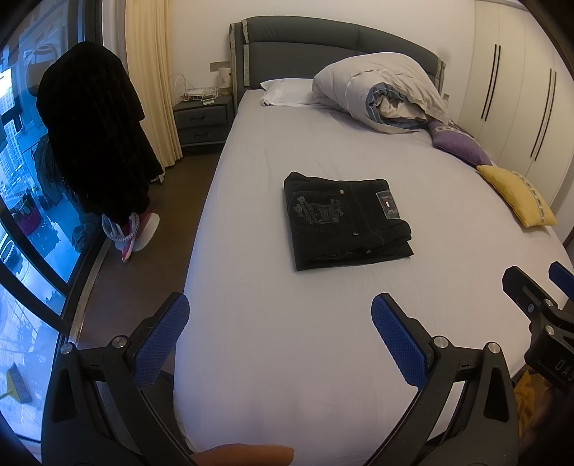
Depth comparison of the point at column 231, row 369 and the point at column 134, row 261: the farther is the point at column 134, row 261.
A string stretched from the point at column 165, row 124 to the point at column 227, row 50 would measure 95.9 centimeters.
Along the camera's viewing axis, the point at column 257, row 308 is 31.3 centimeters out.
Of the two, the point at column 412, row 208 and the point at column 227, row 50, the farther is the point at column 227, row 50.
The segment joining the point at column 412, row 208 and the point at column 231, row 369 has a length of 55.5 centimeters.
Between the point at column 257, row 308 and the point at column 134, row 261, the distance is 98.7 centimeters.
From the camera's viewpoint, the farther of the point at column 165, row 124 and the point at column 209, row 142 is the point at column 209, row 142.
